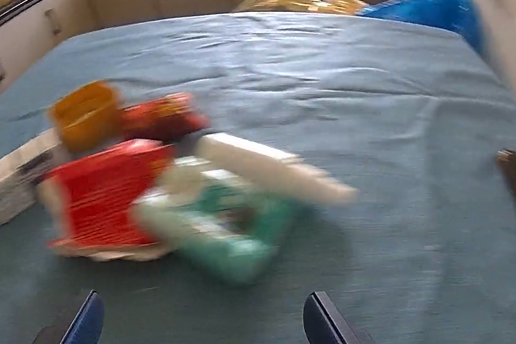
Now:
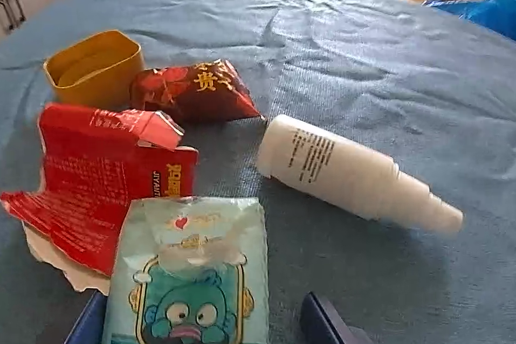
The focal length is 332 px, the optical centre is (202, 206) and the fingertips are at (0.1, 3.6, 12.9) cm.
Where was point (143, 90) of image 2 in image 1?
[125, 121]
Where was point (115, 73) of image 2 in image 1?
[101, 113]
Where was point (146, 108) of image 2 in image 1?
[129, 133]
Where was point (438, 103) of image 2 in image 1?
[350, 94]
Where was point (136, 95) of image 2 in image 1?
[119, 126]
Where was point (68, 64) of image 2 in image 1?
[67, 110]
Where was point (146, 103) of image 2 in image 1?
[128, 131]
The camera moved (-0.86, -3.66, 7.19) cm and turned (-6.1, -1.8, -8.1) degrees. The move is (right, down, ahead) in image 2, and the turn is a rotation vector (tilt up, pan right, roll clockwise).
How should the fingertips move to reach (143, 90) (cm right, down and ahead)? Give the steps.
In image 1: (125, 121)
Lens distortion: too large to triangulate
Estimated depth: about 17.0 cm
Right of the camera: about -3.2 cm
Down from the camera: about -6.3 cm
From the fingertips = (right, down, depth) - fingertips = (-3.2, -6.3, 17.0) - (0.1, 3.6, 12.9) = (-3.3, -9.9, 4.1) cm
Would closing now pinch that exact spot? no
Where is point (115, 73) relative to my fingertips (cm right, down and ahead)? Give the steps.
In image 1: (101, 113)
Lens distortion: too large to triangulate
Estimated depth: about 19.0 cm
Right of the camera: about -5.4 cm
Down from the camera: about -8.3 cm
From the fingertips = (right, down, depth) - fingertips = (-5.4, -8.3, 19.0) - (0.1, 3.6, 12.9) = (-5.5, -11.9, 6.1) cm
Would closing now pinch that exact spot? no
